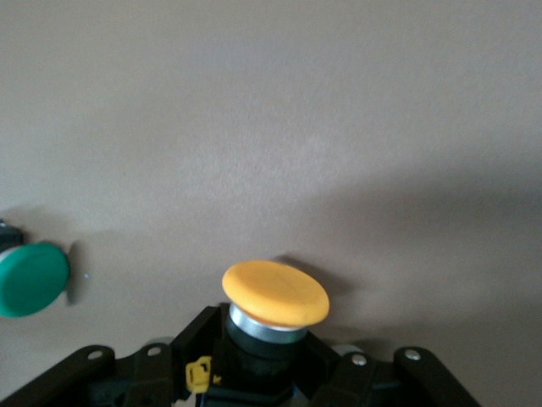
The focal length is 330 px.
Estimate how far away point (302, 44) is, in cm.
13.9
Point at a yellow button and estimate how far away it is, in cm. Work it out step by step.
Pixel: (273, 292)
Endpoints: (223, 281), (329, 307)
Apparent size = √((329 − 223)² + (307 − 281)²) = 109 px
True size ≈ 3.8 cm
Distance = focal length × true size / apparent size = 330 × 3.8 / 109 = 11.5 cm
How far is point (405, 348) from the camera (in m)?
0.11
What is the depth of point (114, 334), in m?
0.18
